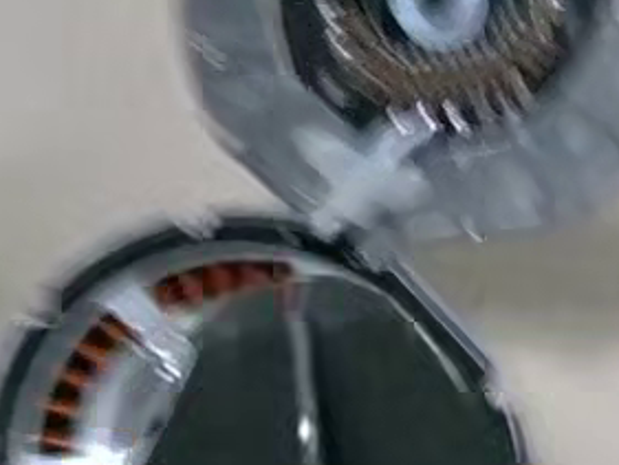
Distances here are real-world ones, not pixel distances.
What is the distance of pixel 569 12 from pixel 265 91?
47 millimetres

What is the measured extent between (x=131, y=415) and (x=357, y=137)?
0.058 meters

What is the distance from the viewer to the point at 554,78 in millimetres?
137

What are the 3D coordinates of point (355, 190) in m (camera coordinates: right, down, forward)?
(0.007, -0.007, 0.144)

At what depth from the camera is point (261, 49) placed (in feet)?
0.453

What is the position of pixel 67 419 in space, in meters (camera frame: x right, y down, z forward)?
(-0.040, 0.031, 0.141)

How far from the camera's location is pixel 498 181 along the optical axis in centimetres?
14.2

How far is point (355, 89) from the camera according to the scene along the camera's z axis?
140 mm

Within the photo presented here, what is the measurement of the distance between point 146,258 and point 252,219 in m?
0.020

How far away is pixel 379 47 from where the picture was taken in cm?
13.8

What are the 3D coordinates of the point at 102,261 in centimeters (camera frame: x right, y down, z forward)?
(-3.4, 0.5, 13.8)

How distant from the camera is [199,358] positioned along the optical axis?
8.1 centimetres

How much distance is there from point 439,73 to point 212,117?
0.037 meters

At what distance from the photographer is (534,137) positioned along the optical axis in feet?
0.460

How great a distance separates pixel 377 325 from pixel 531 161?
0.066 m

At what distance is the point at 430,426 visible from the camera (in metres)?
0.072

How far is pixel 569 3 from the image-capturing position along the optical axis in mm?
133

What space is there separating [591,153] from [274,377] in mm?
81
